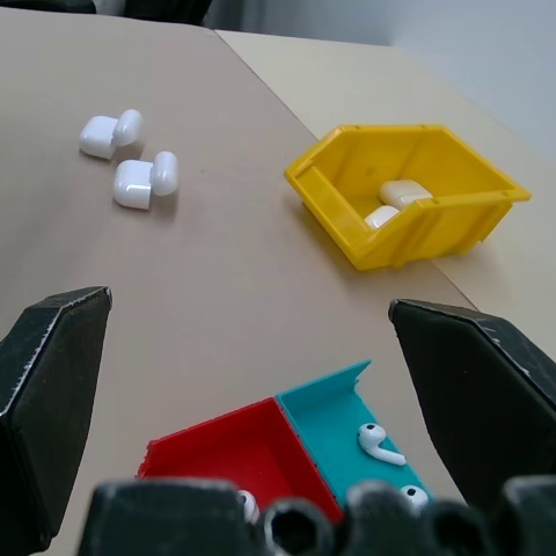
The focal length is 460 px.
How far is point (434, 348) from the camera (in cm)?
8.4
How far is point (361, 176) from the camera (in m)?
0.433
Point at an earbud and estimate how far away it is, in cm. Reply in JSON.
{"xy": [372, 434], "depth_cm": 25.3}
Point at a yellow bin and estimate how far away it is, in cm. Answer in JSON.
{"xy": [361, 155], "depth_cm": 41.4}
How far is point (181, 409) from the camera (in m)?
0.249
